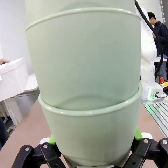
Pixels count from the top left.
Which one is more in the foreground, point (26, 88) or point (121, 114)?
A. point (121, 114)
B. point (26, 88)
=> A
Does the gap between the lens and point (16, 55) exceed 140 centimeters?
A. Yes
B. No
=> A
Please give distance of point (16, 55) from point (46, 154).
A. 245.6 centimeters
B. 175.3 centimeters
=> A
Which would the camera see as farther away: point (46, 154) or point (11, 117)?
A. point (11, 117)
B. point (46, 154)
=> A
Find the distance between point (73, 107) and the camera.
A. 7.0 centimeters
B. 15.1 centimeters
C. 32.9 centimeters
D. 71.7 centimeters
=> A
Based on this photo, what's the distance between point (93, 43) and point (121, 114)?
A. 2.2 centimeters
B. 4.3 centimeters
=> B
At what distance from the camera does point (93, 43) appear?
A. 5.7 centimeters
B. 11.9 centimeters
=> A
